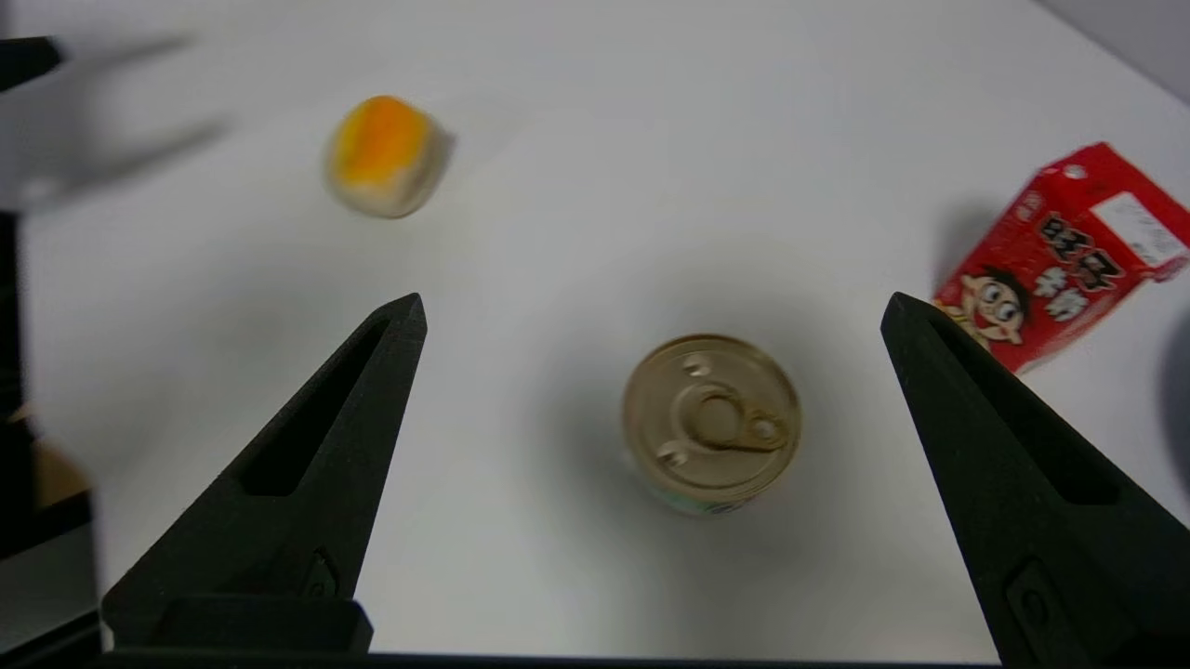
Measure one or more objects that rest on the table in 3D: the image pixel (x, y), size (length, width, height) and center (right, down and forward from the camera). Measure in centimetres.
yellow and white object: [385, 158]; [5.7, 5.5, 3.7]; [-10.7, -8.5, 31.4] cm

